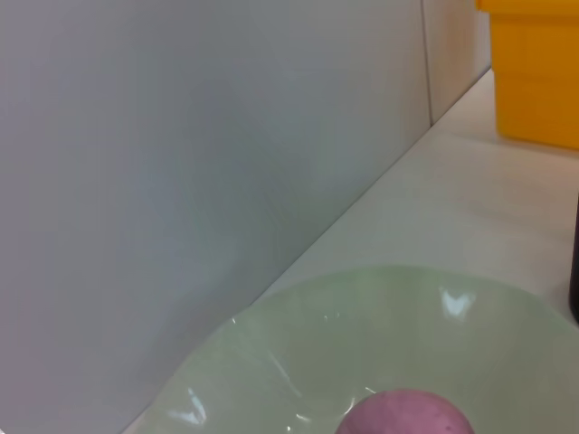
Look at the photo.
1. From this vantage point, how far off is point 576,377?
Roughly 239mm
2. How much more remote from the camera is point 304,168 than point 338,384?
Roughly 79mm
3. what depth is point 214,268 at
Roughly 340mm
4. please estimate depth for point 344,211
Roughly 430mm
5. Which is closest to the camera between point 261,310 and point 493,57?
Point 261,310
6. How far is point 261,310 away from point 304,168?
Roughly 118mm
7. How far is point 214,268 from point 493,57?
Roughly 257mm
